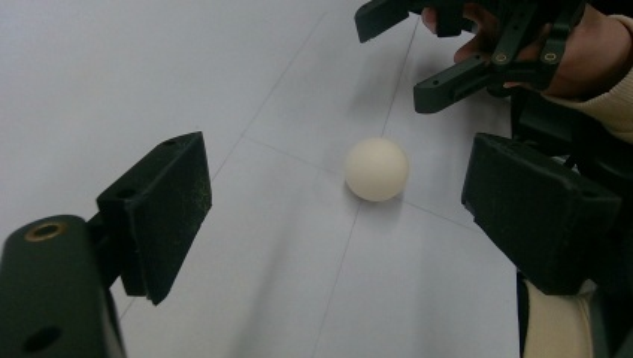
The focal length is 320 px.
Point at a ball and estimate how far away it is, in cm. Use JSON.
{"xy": [378, 169], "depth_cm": 19.0}
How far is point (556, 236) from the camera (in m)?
0.072
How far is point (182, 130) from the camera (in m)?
0.219
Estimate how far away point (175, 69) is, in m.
0.250
